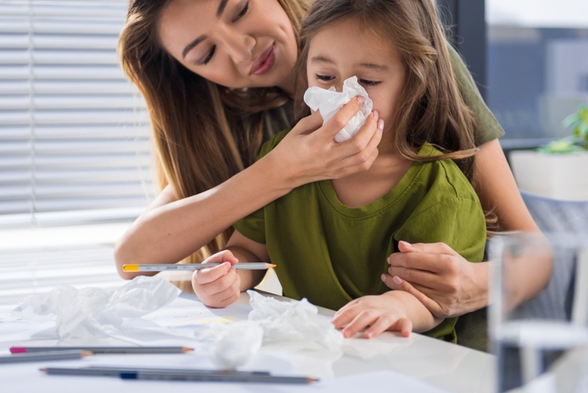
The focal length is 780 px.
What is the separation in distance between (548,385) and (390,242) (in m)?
0.72

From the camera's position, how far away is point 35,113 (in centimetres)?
208

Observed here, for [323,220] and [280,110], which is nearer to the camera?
[323,220]

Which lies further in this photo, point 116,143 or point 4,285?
point 116,143

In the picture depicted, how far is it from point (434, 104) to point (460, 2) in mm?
1260

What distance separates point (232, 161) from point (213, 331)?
785 mm

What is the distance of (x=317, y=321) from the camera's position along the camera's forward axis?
86 centimetres

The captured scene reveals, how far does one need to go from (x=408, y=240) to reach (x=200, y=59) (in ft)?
1.94

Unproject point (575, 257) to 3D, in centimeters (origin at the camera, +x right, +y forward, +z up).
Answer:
(18, 51, -4)

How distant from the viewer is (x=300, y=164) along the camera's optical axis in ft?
3.98

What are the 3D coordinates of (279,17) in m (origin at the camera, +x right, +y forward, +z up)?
(-0.03, 1.50, 0.35)

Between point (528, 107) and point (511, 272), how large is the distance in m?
2.37

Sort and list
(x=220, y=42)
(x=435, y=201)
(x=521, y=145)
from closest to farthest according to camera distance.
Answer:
1. (x=435, y=201)
2. (x=220, y=42)
3. (x=521, y=145)

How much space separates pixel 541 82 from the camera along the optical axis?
9.17 feet

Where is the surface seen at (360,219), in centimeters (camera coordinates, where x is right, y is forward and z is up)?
(11, 125, -4)

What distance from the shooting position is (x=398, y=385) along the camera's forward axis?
715 mm

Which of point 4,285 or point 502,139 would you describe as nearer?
point 4,285

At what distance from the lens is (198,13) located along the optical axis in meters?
1.45

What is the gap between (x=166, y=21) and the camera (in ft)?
4.92

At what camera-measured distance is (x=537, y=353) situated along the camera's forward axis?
0.52 m

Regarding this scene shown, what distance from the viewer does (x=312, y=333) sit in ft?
2.79

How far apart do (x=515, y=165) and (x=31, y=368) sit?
1.95 metres

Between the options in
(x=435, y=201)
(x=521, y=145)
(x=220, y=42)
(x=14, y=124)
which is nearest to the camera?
(x=435, y=201)
